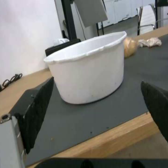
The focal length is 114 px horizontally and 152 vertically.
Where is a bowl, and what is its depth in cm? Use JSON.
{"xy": [88, 67], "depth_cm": 23.3}
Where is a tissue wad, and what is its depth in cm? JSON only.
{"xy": [150, 42], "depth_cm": 50.1}
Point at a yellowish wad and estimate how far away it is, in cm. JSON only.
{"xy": [130, 46], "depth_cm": 45.6}
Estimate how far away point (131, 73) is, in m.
0.342
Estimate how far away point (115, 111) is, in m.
0.230
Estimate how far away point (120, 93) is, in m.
0.275
